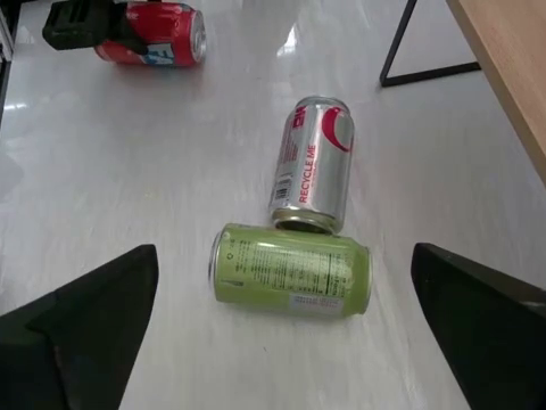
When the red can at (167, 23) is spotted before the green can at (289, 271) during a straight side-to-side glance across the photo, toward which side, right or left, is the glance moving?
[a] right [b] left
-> [a] right
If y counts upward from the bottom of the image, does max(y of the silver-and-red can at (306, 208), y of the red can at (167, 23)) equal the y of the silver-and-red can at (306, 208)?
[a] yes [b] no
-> [b] no
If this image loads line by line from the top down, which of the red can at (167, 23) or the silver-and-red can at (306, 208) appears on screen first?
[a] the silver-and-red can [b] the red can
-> [b] the red can
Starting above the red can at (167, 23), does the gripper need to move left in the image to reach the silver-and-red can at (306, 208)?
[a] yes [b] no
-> [b] no
